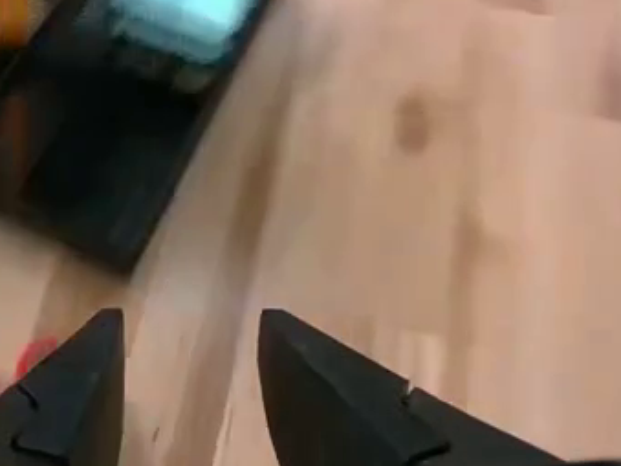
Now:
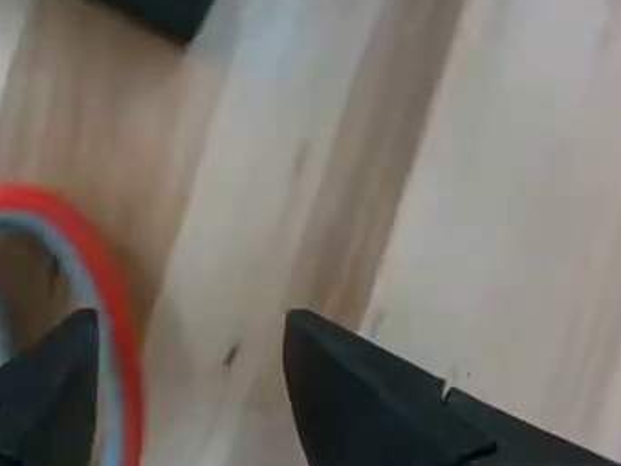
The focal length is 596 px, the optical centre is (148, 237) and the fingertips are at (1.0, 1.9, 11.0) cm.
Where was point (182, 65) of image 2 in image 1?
[126, 291]
